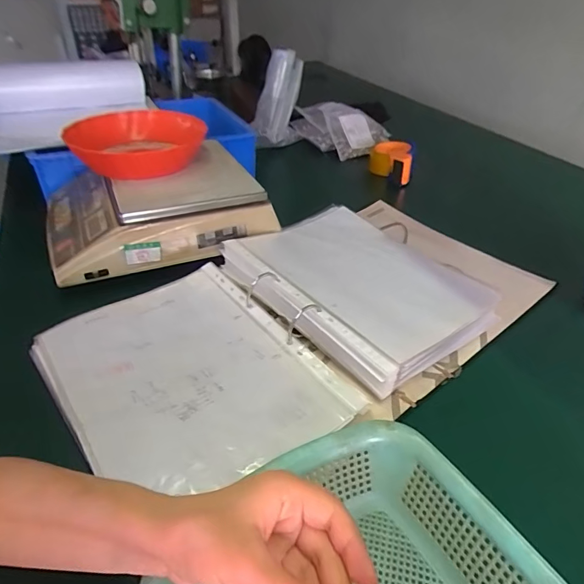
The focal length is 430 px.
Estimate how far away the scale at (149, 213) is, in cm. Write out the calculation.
Opposite edges: (47, 245), (265, 191)
Actual size: about 34.7 cm
Size in pixels = sqrt((265 - 47)^2 + (245 - 191)^2) = 225 px
Depth = focal length * actual size / size in pixels = 430 * 34.7 / 225 = 66.3 cm
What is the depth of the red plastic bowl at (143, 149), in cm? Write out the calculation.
Opposite edges: (64, 143), (207, 132)
Actual size: about 22.3 cm
Size in pixels = sqrt((207 - 64)^2 + (143 - 132)^2) = 143 px
Depth = focal length * actual size / size in pixels = 430 * 22.3 / 143 = 67.1 cm
